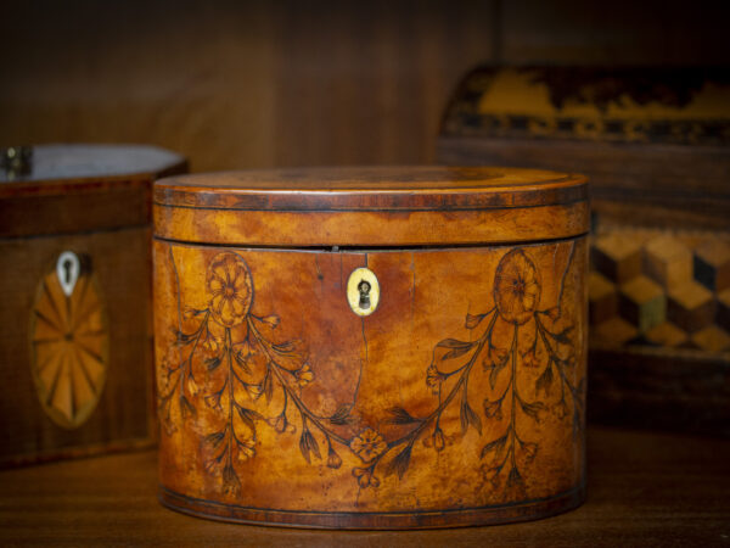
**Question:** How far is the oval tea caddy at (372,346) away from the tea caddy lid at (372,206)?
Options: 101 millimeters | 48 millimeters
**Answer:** 48 millimeters

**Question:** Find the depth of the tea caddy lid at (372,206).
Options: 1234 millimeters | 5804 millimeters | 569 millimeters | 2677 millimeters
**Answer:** 569 millimeters

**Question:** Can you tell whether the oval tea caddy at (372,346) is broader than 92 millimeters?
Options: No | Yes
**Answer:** Yes

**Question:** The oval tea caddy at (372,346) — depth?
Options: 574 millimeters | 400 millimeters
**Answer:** 574 millimeters

